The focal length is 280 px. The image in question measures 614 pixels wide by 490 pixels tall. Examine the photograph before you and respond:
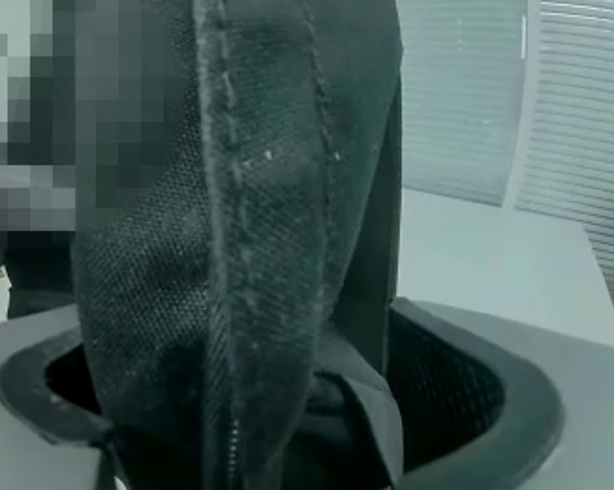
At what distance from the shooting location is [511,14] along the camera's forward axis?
41.5 cm

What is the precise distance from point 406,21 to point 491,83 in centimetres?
24.5

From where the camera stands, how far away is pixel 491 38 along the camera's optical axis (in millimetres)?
466

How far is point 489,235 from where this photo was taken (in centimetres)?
58.8

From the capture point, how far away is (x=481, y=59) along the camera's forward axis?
50.2 cm

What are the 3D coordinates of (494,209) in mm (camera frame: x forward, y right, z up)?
(664, 470, 65)

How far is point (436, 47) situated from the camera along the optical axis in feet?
1.752

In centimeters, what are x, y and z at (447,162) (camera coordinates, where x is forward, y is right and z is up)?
(67.7, 36.3, 19.1)

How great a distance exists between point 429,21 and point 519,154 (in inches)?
14.74

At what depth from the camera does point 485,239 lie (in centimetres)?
57.8

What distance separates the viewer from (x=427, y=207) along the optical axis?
692mm

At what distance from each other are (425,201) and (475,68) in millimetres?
342

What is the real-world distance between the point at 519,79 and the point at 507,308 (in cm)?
47.0

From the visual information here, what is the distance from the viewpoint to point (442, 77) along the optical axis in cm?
56.9

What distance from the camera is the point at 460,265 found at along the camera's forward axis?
52.5 cm

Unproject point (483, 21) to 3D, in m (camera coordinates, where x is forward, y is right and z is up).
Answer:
(0.452, 0.412, 0.447)
